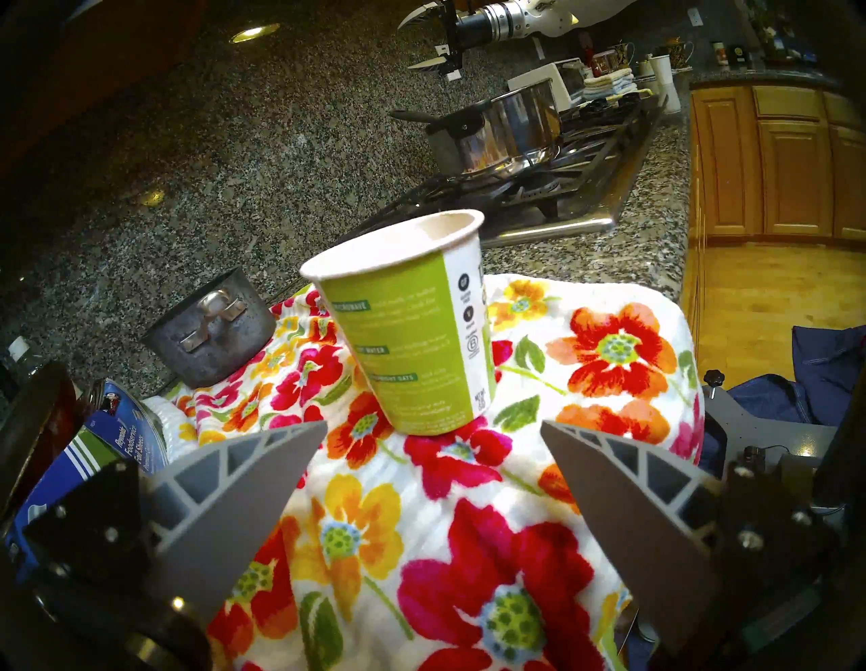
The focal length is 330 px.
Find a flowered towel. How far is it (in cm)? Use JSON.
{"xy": [446, 551], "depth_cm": 12.3}
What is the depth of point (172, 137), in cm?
45.3
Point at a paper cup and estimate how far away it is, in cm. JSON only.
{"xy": [401, 287], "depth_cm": 12.1}
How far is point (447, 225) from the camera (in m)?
0.169
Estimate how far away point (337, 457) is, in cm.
19.2
